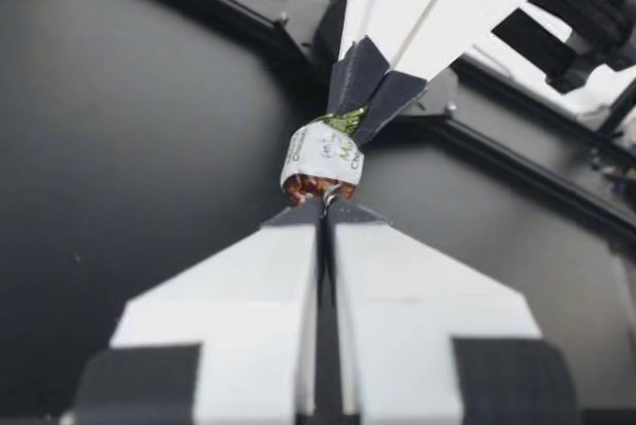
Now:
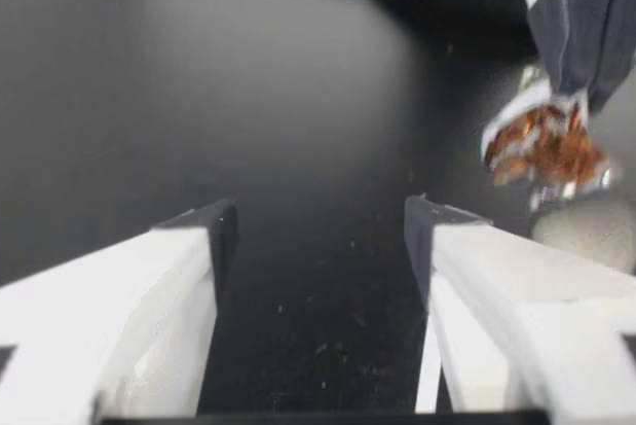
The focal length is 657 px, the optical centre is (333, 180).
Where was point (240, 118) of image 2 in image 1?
[118, 138]
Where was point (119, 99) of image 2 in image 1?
[4, 91]
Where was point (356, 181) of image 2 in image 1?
[212, 219]
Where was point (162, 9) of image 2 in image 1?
[64, 17]
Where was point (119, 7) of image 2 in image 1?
[21, 4]
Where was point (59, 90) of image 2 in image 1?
out of view
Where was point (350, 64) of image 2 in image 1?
[230, 114]
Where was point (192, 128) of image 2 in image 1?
[70, 136]
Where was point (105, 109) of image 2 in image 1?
out of view
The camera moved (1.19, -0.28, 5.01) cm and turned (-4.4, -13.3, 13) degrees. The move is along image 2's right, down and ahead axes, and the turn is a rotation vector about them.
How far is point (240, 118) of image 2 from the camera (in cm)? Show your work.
In image 1: (118, 138)
Lens distortion: small
Corrected for the turn = (118, 138) rotated by (4.4, 13.3, -13) degrees = (266, 121)
Shift in x = 266 - 240 = 26 px
Pixels from centre = 266 - 333 = -67 px
Depth = (focal length · move right - pixels from centre · move ahead) / shift = (657 · 1.19 - (-67) · 5.01) / 26 = (781.83 - (-335.67)) / 26 = 1117.5 / 26 = 43.0 cm
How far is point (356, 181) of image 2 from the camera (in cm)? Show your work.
In image 1: (212, 219)
Lens distortion: small
Corrected for the turn = (212, 219) rotated by (4.4, 13.3, -13) degrees = (371, 177)
Shift in x = 371 - 356 = 15 px
Pixels from centre = 371 - 333 = 38 px
Depth = (focal length · move right - pixels from centre · move ahead) / shift = (657 · 1.19 - 38 · 5.01) / 15 = (781.83 - 190.38) / 15 = 591.45 / 15 = 39.4 cm
